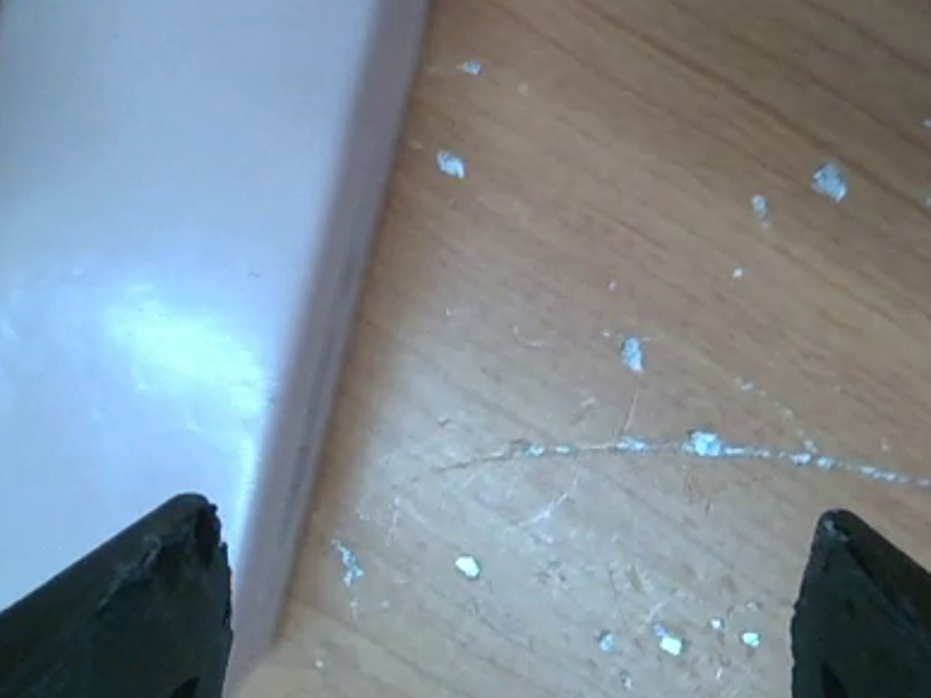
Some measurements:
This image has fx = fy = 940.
What planar nudge makes the fingers point straight at the pink case located at <212, 20>?
50 mm left and 32 mm up
how far in front of the tool tip is the pink case located at <212, 20>, along the approach
79 mm
